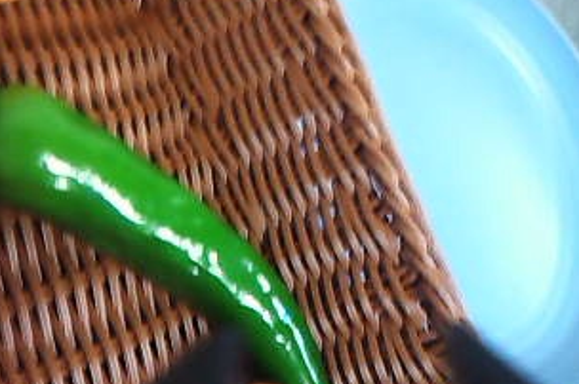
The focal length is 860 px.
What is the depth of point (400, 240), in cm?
27.2
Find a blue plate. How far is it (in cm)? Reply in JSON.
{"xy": [496, 115], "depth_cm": 41.4}
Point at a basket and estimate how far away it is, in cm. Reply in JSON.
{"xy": [208, 48], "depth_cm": 28.6}
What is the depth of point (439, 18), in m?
0.41
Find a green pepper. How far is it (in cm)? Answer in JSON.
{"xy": [31, 149], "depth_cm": 21.9}
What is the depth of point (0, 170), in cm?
21.8
